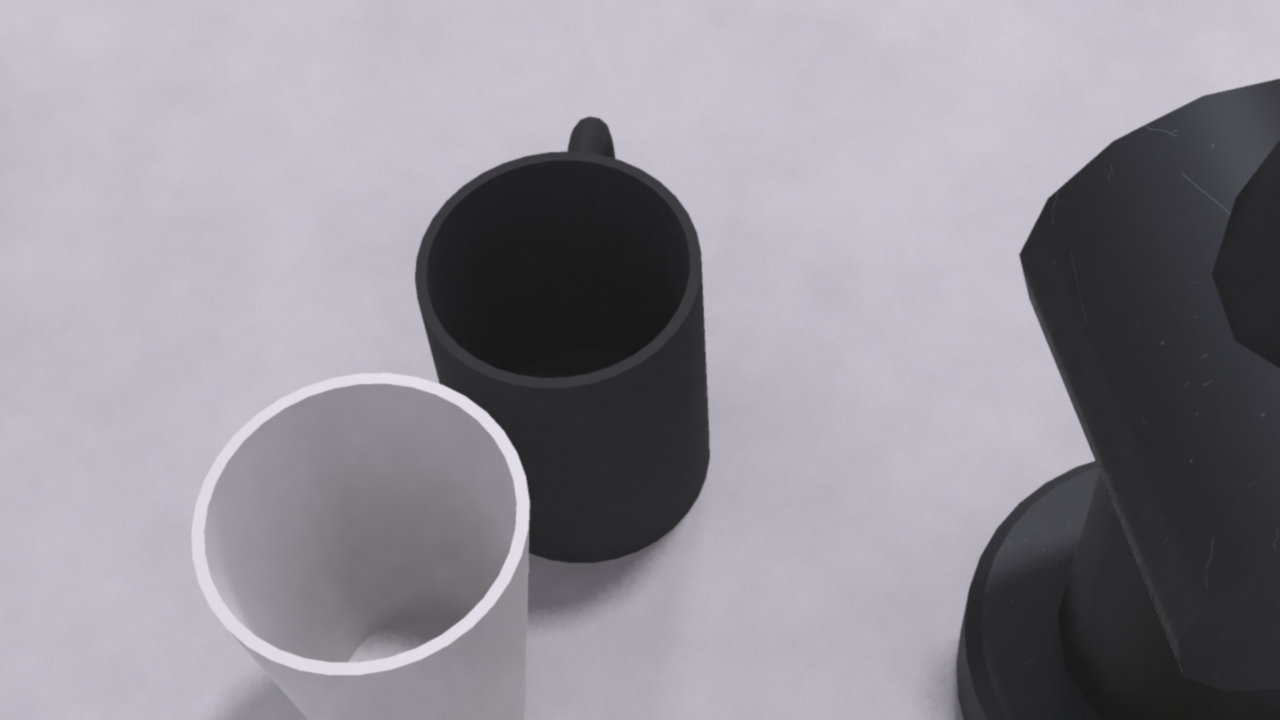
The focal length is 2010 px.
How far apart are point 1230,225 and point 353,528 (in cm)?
24.9

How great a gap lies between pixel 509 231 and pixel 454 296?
2.4cm

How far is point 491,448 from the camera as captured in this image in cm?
48.6

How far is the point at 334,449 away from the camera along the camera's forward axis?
0.508 metres

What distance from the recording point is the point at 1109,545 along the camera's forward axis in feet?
1.514

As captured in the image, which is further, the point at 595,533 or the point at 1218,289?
the point at 595,533

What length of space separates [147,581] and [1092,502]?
0.279 m

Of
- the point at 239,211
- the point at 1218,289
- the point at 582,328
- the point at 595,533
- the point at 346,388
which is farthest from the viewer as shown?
the point at 239,211

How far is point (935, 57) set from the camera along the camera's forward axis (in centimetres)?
68.1

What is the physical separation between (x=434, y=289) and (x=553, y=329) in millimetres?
79

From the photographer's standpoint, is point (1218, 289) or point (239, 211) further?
point (239, 211)

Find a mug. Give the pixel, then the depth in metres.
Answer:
(570, 308), 0.602 metres

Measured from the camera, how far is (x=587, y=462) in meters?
0.536

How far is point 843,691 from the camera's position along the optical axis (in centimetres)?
56.1

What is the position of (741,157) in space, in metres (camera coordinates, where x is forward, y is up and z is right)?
(0.662, 0.067, 0.034)

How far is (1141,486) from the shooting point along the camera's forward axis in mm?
401

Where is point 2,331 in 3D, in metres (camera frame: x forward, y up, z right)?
(0.641, 0.009, -0.203)

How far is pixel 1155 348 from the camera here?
398 mm
